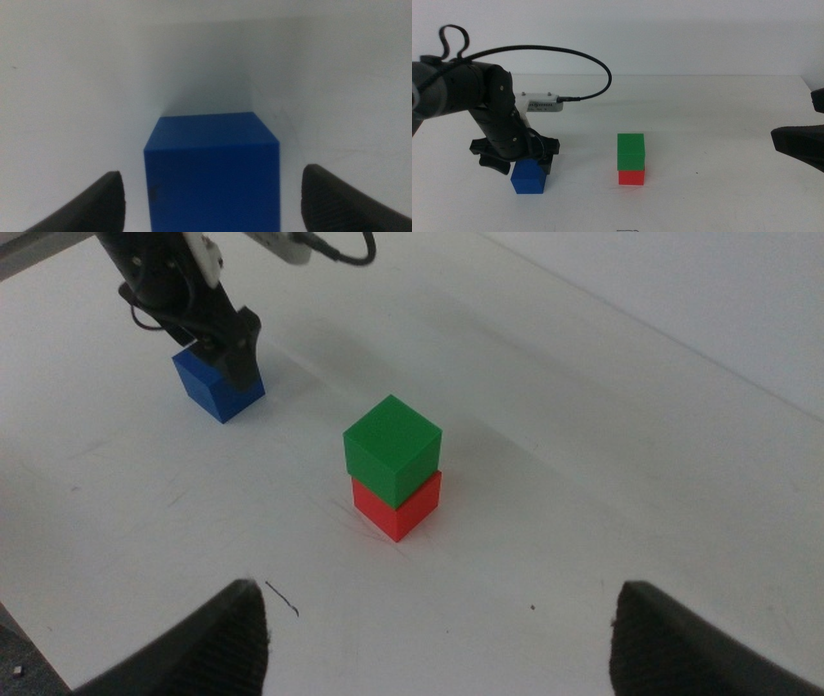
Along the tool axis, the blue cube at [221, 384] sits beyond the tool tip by 39.4 centimetres.
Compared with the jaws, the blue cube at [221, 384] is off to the left.
